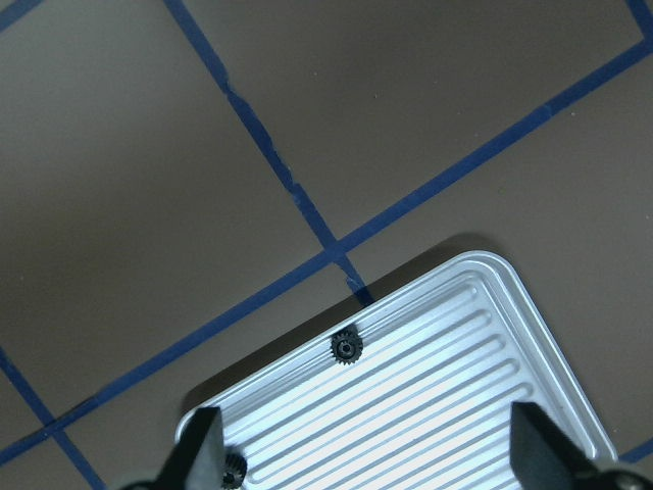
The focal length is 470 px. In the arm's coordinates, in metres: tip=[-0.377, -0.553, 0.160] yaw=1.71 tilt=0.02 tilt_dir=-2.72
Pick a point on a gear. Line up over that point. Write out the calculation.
Gear: at (345, 342)
Where the gripper would land: (348, 307)
Gap right in the image ≈ -0.002 m
Gap up in the image ≈ -0.022 m
Image right, in the arm's axes = (cos(yaw), sin(yaw)) = (cos(1.71), sin(1.71)) = (-0.139, 0.990)
Image up, in the arm's axes = (-sin(yaw), cos(yaw)) = (-0.990, -0.139)
Move = gap right × image right + gap up × image up = -0.002 × (-0.139, 0.990) + (-0.022) × (-0.990, -0.139) = (0.022, 0.001) m
New position = tip + move = (-0.377, -0.553) + (0.022, 0.001) = (-0.355, -0.552) m
Distance to move = √(0.022² + 0.001²) = 0.022 m
Already lined up (within 0.02 m)? 0.022 ≥ 0.02, so no
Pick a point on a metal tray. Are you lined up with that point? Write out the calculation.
Metal tray: at (459, 342)
Where the gripper would land: (348, 307)
Gap right in the image ≈ 0.075 m
Gap up in the image ≈ -0.026 m
Image right, in the arm's axes = (cos(yaw), sin(yaw)) = (cos(1.71), sin(1.71)) = (-0.139, 0.990)
Image up, in the arm's axes = (-sin(yaw), cos(yaw)) = (-0.990, -0.139)
Move = gap right × image right + gap up × image up = 0.075 × (-0.139, 0.990) + (-0.026) × (-0.990, -0.139) = (0.015, 0.078) m
New position = tip + move = (-0.377, -0.553) + (0.015, 0.078) = (-0.362, -0.475) m
Distance to move = √(0.015² + 0.078²) = 0.079 m
Lined up (within 0.02 m)? 0.079 ≥ 0.02, so no
